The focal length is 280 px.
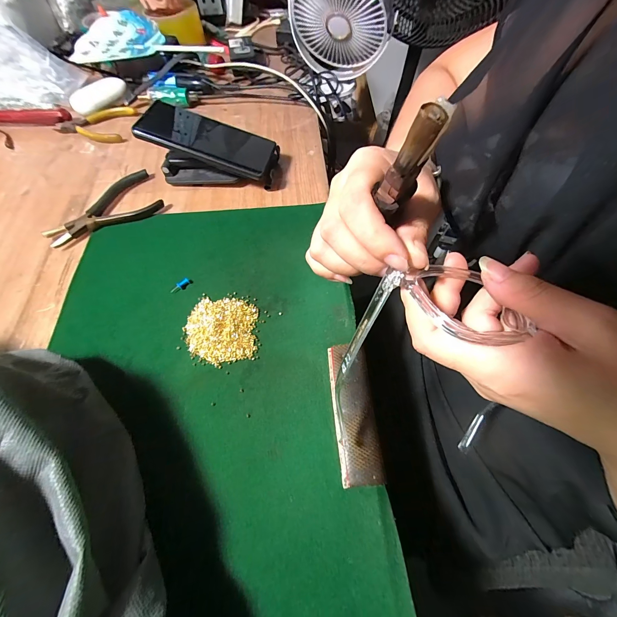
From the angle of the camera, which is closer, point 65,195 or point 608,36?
point 608,36

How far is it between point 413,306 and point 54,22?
2.956ft

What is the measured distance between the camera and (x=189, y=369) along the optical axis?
27.3cm

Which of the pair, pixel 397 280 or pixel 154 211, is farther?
pixel 154 211

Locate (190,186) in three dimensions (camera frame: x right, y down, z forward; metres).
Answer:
(-0.162, -0.169, 0.385)

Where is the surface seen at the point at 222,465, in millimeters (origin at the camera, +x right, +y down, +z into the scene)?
(-73, 133, 237)

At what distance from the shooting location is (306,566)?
20.7 centimetres

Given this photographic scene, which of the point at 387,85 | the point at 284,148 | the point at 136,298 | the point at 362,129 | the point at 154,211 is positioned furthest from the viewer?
the point at 387,85

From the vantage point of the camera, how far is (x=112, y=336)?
29.0 cm

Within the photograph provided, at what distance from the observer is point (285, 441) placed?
9.59 inches

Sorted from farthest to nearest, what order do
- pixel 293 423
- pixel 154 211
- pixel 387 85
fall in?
pixel 387 85 > pixel 154 211 > pixel 293 423

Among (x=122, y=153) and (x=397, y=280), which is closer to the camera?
(x=397, y=280)

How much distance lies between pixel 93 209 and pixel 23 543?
1.128 ft

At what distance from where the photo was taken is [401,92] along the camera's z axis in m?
0.856

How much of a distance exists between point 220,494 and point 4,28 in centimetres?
72.6

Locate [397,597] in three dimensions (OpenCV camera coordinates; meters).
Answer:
(0.061, 0.199, 0.192)

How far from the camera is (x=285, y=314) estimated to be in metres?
0.295

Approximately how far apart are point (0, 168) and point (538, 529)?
83.9cm

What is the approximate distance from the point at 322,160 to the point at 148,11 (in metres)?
0.471

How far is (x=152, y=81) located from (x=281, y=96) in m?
0.214

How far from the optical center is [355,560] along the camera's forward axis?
207 mm

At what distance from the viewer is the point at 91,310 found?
305 millimetres

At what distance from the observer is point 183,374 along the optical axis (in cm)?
27.2
